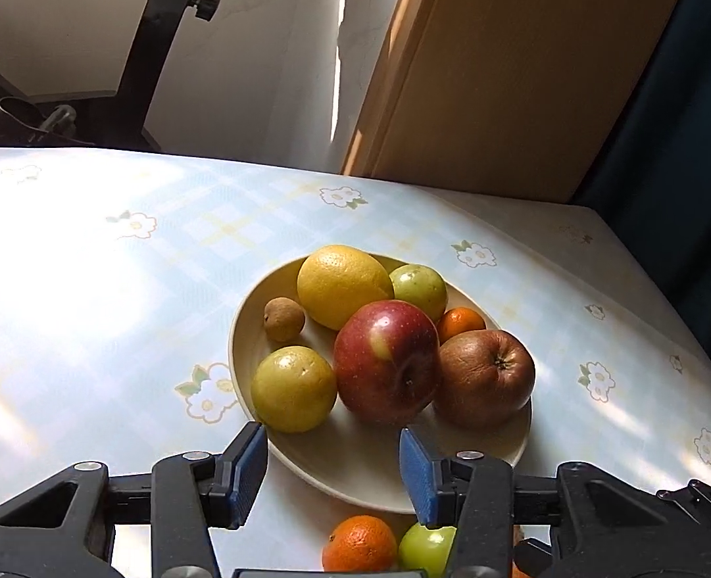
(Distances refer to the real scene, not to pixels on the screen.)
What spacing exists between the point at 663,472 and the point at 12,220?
0.57 meters

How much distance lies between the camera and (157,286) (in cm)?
32.0

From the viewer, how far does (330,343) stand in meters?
0.32

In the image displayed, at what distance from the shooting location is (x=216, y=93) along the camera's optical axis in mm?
1005

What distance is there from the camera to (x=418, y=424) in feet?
0.97

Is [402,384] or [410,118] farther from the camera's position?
[410,118]

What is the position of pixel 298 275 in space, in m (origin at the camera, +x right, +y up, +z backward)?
(-0.037, 0.009, -0.318)

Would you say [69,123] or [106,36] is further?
[106,36]

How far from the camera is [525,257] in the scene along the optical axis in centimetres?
48.8

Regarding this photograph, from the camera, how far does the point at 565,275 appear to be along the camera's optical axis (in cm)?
48.7

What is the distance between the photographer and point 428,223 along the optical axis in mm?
476

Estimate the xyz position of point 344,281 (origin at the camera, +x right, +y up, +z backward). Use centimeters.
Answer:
(-0.6, 0.5, -29.8)

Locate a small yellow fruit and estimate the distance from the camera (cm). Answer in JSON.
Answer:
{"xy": [293, 387], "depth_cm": 24.5}

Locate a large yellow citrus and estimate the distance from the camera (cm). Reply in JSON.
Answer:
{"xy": [344, 284], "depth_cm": 29.7}

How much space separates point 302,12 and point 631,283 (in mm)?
777

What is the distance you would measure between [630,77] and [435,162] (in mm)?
290

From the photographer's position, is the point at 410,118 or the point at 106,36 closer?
the point at 410,118

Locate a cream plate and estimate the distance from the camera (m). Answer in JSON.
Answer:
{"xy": [341, 458], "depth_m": 0.265}

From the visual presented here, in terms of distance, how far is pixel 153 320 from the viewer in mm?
298

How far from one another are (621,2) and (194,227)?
0.52 metres
